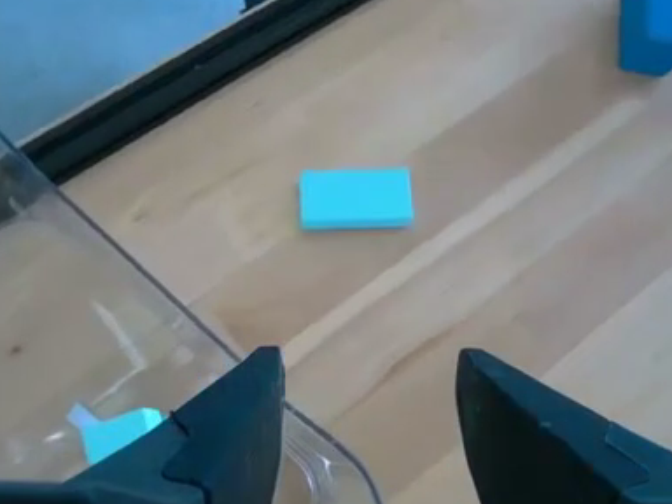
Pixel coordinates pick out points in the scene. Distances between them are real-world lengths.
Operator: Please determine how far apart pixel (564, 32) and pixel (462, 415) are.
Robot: Roughly 356 millimetres.
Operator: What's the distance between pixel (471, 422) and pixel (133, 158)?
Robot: It comes to 285 millimetres.
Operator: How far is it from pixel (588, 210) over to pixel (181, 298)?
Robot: Somewhere around 240 millimetres.
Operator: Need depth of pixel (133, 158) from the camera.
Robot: It's roughly 328 millimetres from the lens.
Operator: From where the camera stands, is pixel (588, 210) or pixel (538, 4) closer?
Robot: Pixel (588, 210) is nearer the lens.
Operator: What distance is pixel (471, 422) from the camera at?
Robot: Roughly 95 millimetres from the viewpoint.
